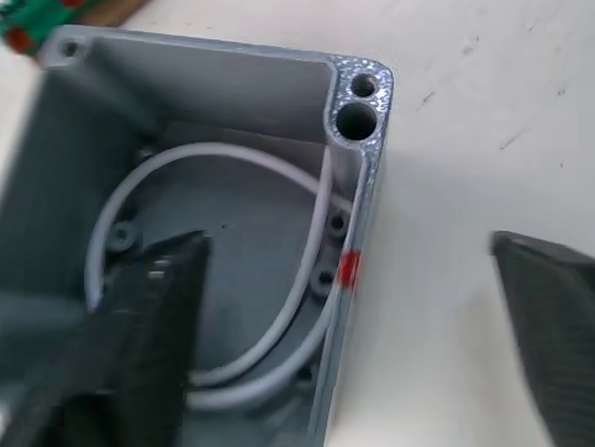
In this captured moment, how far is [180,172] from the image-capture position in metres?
0.127

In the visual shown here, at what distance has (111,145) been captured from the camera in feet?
0.404

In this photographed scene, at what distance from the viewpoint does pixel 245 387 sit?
10.7 centimetres

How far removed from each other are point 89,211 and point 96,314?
0.200 ft

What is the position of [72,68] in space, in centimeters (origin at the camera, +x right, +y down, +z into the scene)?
(-4.7, -3.2, 10.0)

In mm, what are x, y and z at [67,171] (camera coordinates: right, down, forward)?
(-53, -12, 111)

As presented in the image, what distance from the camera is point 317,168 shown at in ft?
0.410

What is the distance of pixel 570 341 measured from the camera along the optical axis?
0.242ft

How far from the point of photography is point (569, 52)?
4.98 inches

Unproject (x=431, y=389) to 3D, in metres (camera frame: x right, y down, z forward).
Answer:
(0.030, 0.037, 0.110)

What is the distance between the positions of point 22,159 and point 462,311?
3.96 inches

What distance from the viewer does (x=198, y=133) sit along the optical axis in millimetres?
133

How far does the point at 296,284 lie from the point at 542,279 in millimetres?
51

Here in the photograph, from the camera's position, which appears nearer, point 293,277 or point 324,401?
point 324,401

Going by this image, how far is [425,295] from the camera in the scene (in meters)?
0.115

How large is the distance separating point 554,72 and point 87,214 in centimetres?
12.6

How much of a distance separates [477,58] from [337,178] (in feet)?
0.206

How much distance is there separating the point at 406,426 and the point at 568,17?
0.114 m

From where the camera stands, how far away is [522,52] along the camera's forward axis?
0.422 ft

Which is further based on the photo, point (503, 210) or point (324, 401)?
point (503, 210)
